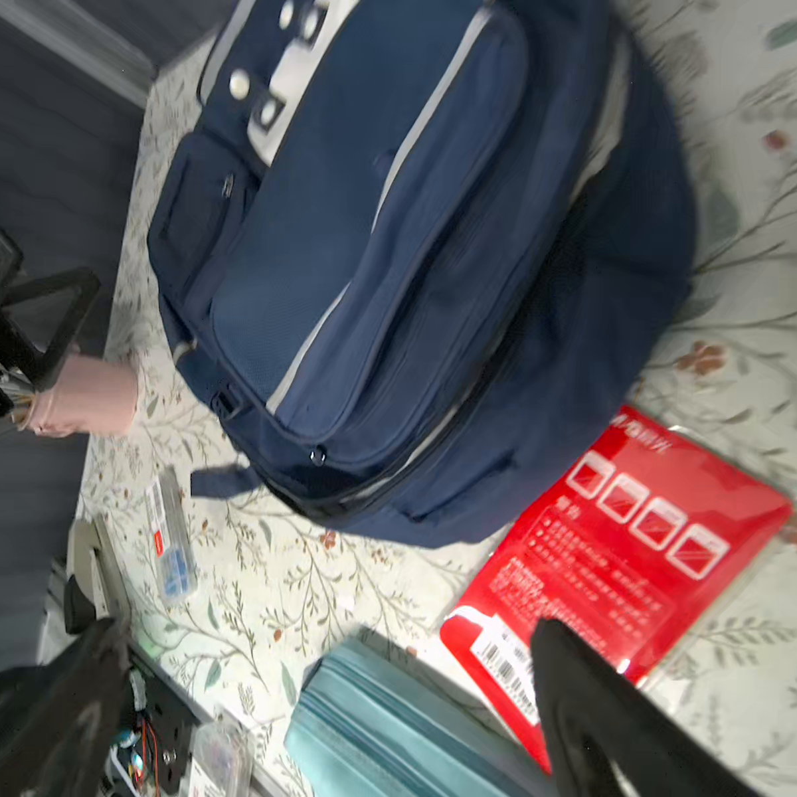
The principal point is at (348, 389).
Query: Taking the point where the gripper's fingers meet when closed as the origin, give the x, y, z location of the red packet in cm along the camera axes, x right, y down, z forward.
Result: 14.1, 2.1, 11.3
